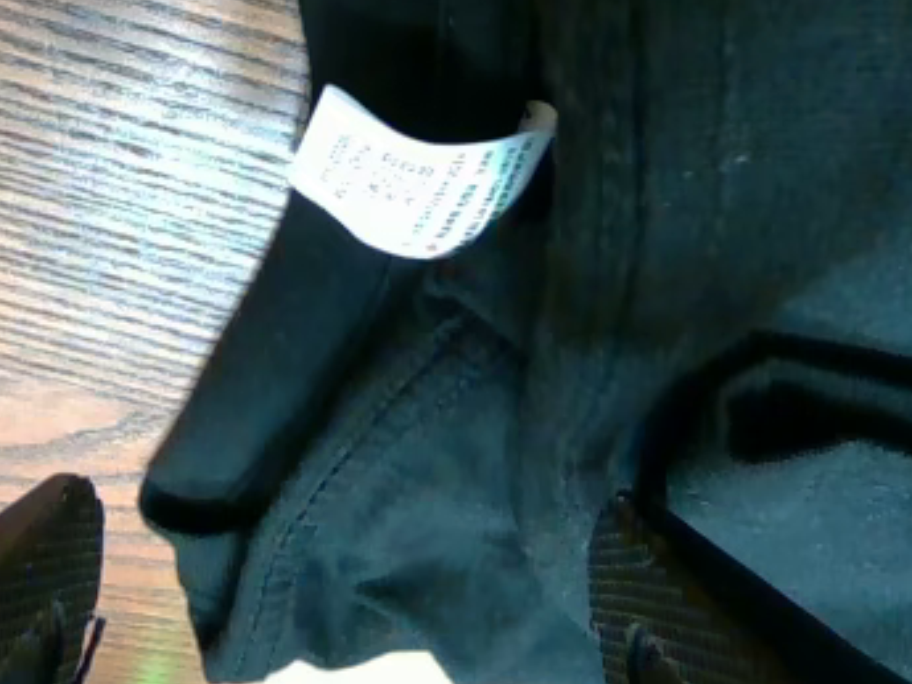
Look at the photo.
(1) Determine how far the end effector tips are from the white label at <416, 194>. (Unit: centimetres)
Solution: 4.1
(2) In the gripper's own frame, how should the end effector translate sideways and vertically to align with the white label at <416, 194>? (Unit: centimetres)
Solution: right: 0.9, up: 2.6
